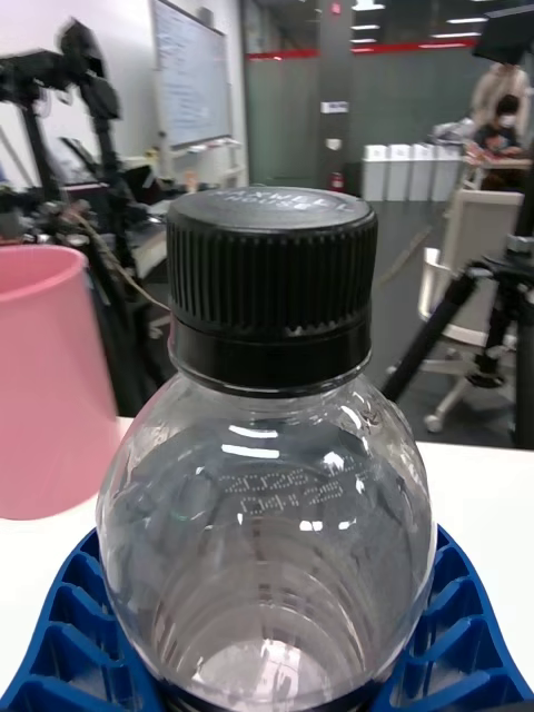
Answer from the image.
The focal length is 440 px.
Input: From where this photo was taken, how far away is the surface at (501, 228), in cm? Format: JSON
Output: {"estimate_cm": 139}
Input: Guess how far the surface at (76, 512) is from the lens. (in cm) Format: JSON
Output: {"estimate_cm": 42}
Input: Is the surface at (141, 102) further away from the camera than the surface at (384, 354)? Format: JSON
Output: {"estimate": true}
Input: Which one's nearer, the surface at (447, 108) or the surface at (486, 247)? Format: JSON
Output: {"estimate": "surface at (486, 247)"}
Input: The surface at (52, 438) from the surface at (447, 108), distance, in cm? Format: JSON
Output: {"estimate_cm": 637}
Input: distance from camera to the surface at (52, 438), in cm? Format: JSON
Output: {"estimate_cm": 38}
